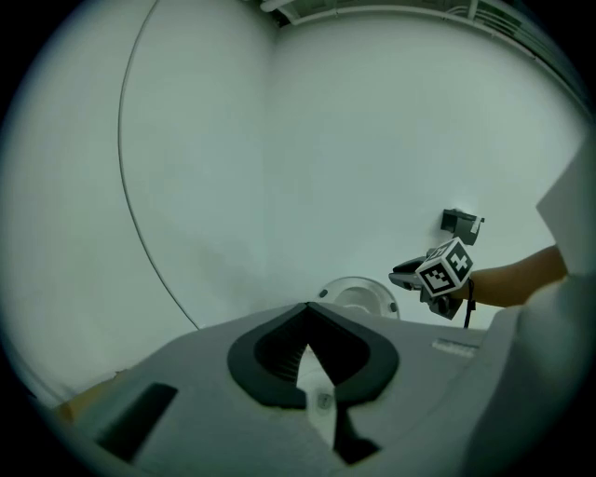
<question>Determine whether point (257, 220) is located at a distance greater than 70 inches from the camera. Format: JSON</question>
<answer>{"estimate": false}</answer>
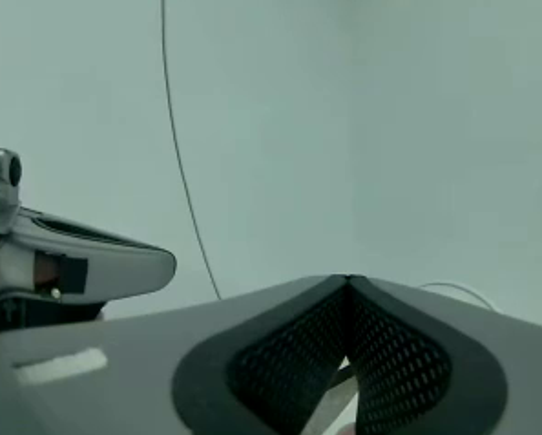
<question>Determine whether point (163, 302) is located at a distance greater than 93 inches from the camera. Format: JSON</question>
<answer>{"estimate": false}</answer>
